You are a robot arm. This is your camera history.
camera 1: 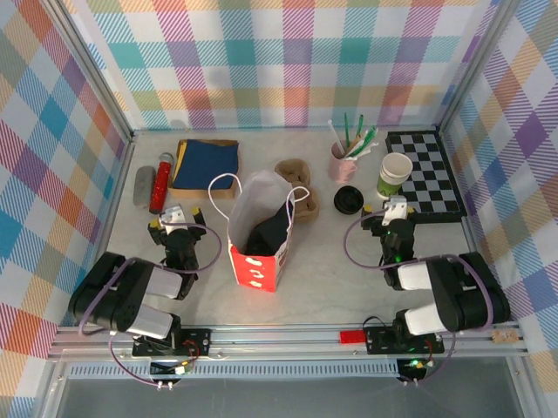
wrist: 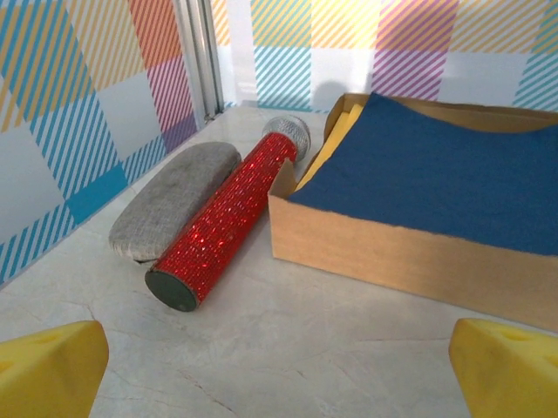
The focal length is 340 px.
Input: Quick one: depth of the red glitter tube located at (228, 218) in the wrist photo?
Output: 245 millimetres
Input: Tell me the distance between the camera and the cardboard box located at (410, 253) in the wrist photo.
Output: 202 millimetres
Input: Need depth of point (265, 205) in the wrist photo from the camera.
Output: 281 millimetres
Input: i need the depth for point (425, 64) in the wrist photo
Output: 438 millimetres
